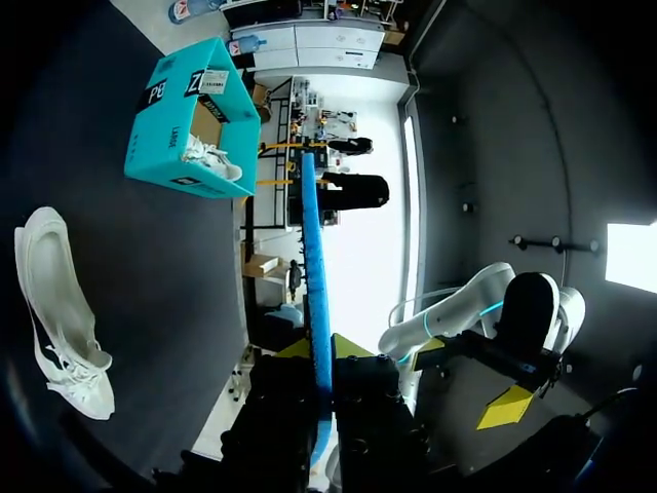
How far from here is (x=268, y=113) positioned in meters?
2.808

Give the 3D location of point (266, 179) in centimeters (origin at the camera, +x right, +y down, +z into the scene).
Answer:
(-94.0, -113.3, 316.6)

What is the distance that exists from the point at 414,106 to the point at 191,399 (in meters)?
4.162

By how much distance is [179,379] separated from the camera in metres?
0.379

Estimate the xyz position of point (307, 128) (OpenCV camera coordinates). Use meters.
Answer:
(-0.304, -1.948, 3.040)

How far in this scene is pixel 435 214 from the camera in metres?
2.971

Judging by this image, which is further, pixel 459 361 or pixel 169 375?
pixel 459 361

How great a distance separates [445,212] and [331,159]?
1.927 m

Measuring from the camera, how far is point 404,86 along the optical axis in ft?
8.518

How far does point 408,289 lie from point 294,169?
2373 millimetres

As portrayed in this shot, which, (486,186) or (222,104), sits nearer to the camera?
(222,104)

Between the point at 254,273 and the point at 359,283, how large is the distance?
5.424 ft

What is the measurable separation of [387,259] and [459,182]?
176.8cm

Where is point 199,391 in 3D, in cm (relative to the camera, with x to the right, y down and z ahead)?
(-37.5, 41.3, 45.9)

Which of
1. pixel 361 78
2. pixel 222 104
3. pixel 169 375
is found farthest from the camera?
pixel 361 78

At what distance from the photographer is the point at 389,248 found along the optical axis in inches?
132.07

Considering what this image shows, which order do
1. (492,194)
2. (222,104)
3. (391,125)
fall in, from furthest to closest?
1. (391,125)
2. (492,194)
3. (222,104)

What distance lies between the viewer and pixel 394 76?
2473mm

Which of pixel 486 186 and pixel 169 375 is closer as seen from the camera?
pixel 169 375

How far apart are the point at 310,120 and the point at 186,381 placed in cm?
358.7

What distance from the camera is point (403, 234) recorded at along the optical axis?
3357 mm

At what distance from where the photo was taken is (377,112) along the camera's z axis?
315.4 centimetres

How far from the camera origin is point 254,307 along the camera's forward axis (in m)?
3.248
